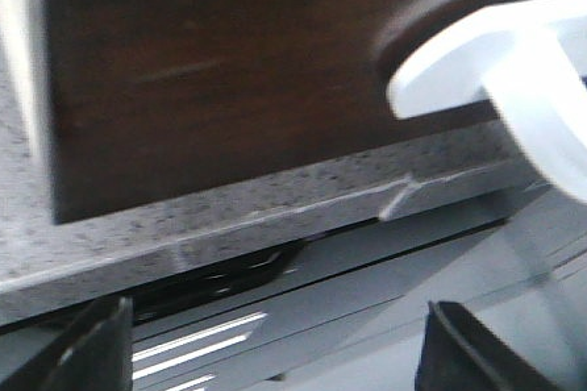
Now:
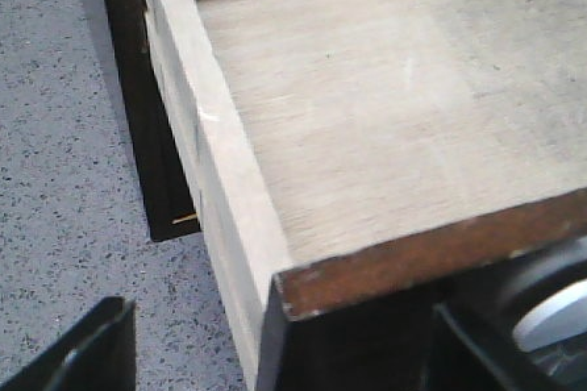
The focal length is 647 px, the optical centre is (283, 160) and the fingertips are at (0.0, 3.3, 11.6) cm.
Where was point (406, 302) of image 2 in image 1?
out of view
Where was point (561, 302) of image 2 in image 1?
[456, 39]
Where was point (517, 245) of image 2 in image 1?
out of view
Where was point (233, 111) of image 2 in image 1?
out of view
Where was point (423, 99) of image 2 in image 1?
out of view
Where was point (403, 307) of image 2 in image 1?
out of view
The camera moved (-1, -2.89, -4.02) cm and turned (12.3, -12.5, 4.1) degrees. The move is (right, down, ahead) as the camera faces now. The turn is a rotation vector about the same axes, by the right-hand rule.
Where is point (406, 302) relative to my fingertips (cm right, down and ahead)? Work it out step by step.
In image 1: out of view, so can't triangulate
Depth: about 11.3 cm
Right of the camera = (x - centre x) * depth / focal length = (406 - 283) * 11.3 / 647 = 2.1 cm
Down from the camera = (y - centre y) * depth / focal length = (302 - 160) * 11.3 / 647 = 2.5 cm
From the fingertips = (right, down, depth) - fingertips = (2.1, 2.5, 11.3) - (0.0, 3.3, 11.6) = (2.1, -0.8, -0.3) cm
Between the fingers? maybe
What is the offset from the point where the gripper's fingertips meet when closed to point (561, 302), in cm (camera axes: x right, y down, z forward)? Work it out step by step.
In image 1: (456, 39)
Lens distortion: small
With the camera's turn undone = (456, 39) rotated by (-12.3, 12.5, -4.1) degrees = (609, 157)
Shift in y = 157 - 302 = -145 px
Pixels from centre = 157 - 160 = -3 px
Depth = (focal length * move down - pixels from centre * move ahead) / shift = (647 * (-2.89) - (-3) * (-4.02)) / (-145) = (-1869.83 - 12.06) / (-145) = -1881.89 / (-145) = 13.0 cm
Right of the camera = (x - centre x) * depth / focal length = (561 - 283) * 13.0 / 647 = 5.6 cm
Down from the camera = (y - centre y) * depth / focal length = (302 - 160) * 13.0 / 647 = 2.9 cm
From the fingertips = (right, down, depth) - fingertips = (5.6, 2.9, 13.0) - (0.0, 3.3, 11.6) = (5.6, -0.4, 1.4) cm
Between the fingers? no
